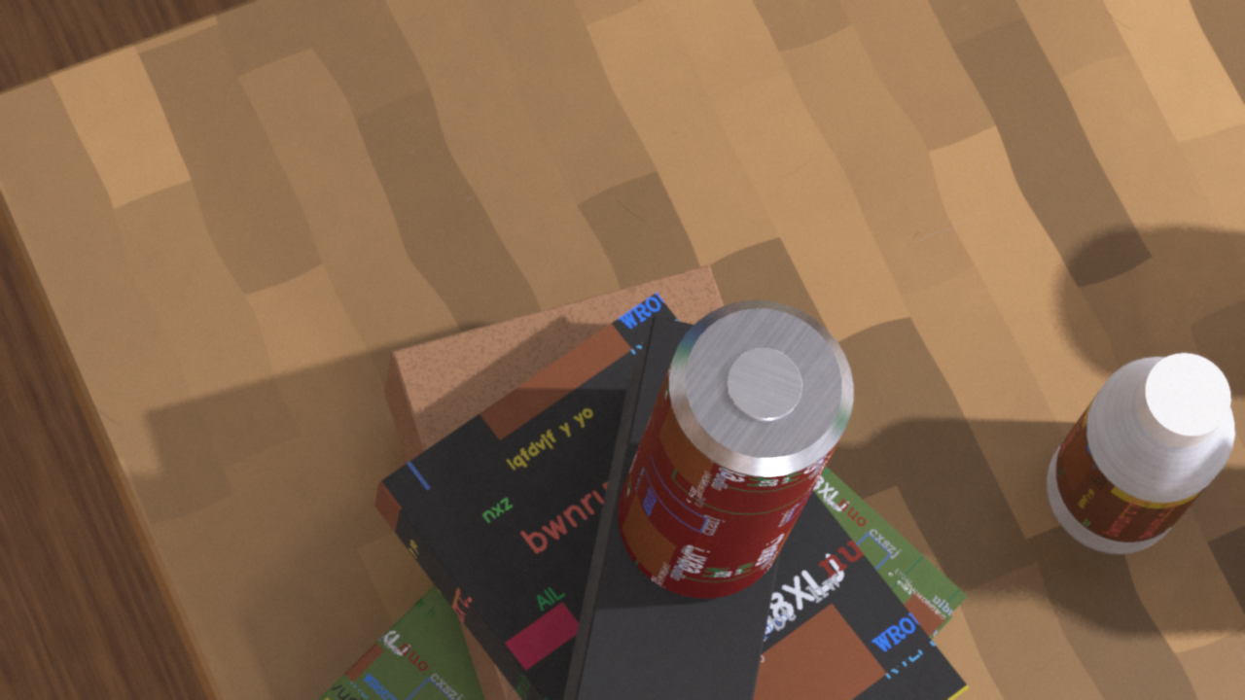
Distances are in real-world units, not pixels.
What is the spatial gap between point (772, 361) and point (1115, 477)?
0.960ft

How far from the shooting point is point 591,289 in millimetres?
1397

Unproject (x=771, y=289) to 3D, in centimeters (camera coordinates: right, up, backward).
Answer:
(5.6, 2.3, -140.6)

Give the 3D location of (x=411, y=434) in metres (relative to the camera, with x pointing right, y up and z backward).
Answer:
(-0.073, -0.029, -1.308)

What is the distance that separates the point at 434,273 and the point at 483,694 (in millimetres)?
171

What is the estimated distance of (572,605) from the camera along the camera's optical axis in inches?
49.26

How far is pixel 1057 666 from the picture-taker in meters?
1.369

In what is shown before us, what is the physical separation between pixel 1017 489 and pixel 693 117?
0.187m

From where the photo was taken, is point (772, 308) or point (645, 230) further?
point (645, 230)

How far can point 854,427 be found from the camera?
1391 mm

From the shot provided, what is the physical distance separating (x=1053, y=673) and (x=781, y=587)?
0.153 m

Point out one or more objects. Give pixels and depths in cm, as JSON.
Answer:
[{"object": "bottle", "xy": [1142, 452], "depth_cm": 130.8}]

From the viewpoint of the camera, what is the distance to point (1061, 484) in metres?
1.370

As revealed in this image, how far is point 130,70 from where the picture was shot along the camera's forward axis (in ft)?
4.610

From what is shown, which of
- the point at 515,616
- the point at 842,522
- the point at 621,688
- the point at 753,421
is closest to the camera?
the point at 753,421

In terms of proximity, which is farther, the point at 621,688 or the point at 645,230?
the point at 645,230

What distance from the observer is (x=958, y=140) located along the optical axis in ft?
4.708

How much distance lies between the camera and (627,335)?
1286 mm
